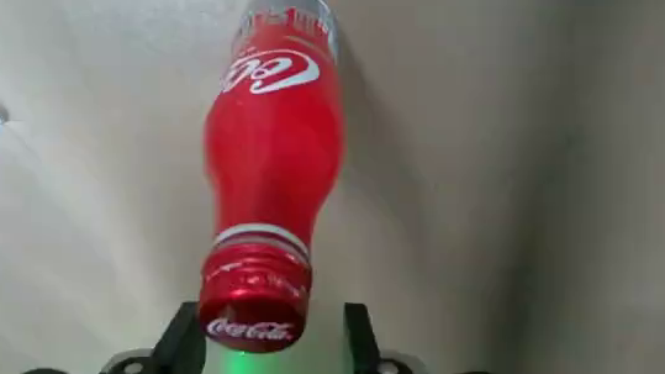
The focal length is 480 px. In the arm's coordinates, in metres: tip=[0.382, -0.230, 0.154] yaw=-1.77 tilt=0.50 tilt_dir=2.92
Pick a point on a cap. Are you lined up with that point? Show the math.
Cap: pixel (256, 312)
Spot straight below the gripper: (294, 98)
Gap right in the picture ~ -0.001 m
Gap up in the picture ~ 0.041 m (measured parallel to the ground, though from here the point appears below the landing spot)
Picture right, in the arm's axes = (cos(yaw), sin(yaw)) = (cos(-1.77), sin(-1.77)) = (-0.198, -0.980)
Picture up, in the arm's axes = (-sin(yaw), cos(yaw)) = (0.980, -0.198)
Move = gap right * picture right + gap up * picture up = -0.001 * (-0.198, -0.980) + 0.041 * (0.980, -0.198) = (0.040, -0.007) m
New position = tip + move = (0.382, -0.230) + (0.040, -0.007) = (0.422, -0.237) m
Length of the move = sqrt(0.040**2 + (-0.007)**2) = 0.041 m
Lined up (within 0.02 m)? 0.041 >= 0.02, so no
